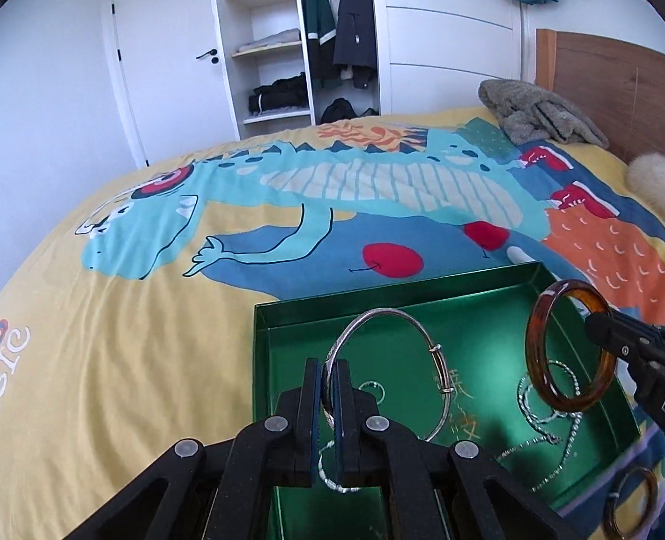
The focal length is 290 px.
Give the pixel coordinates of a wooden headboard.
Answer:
(609,75)

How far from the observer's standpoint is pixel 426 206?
1.255 ft

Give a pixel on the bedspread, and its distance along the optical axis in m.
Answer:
(131,345), 0.245 m

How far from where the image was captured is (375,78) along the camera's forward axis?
125.1cm

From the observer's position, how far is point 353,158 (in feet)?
1.844

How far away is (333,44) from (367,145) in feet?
2.760

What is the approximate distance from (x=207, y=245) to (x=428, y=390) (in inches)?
12.61

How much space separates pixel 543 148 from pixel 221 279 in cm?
68.6

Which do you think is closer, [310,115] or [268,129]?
[310,115]

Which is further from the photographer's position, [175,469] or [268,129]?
[268,129]

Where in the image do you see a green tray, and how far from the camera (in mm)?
(474, 318), 247 mm

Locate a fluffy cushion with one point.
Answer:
[661, 181]

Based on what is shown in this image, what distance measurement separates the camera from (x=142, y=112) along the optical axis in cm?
159.3

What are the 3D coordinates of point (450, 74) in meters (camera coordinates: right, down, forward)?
(0.546, -0.917, 1.035)

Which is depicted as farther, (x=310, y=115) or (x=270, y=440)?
(x=310, y=115)

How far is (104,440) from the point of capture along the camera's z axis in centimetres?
16.4

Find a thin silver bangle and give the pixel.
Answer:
(384, 312)

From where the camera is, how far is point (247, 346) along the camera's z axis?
9.58 inches

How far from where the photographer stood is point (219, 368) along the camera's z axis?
0.228 meters

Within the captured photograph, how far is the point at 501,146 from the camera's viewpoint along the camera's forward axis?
573 mm

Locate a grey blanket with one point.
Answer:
(539,112)

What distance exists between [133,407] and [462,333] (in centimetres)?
30.9

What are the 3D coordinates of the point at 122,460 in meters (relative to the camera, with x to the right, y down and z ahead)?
(-0.179, 0.158, 0.155)
